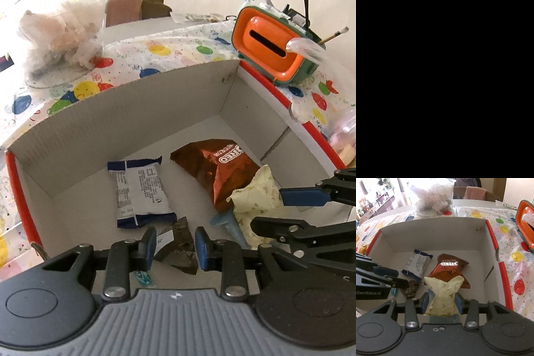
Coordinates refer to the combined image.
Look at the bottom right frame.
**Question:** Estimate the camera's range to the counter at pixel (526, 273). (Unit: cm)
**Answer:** The camera is 22.0 centimetres from the counter at pixel (526, 273).

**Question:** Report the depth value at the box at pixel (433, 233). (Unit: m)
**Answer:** It's roughly 0.249 metres from the lens.

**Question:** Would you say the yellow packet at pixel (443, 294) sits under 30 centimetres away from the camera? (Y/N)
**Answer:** Y.

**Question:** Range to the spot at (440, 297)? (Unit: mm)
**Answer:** 130 millimetres.

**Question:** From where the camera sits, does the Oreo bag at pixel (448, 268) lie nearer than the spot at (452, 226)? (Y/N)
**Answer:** Y.

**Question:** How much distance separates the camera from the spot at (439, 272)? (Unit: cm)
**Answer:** About 19.6 centimetres from the camera.

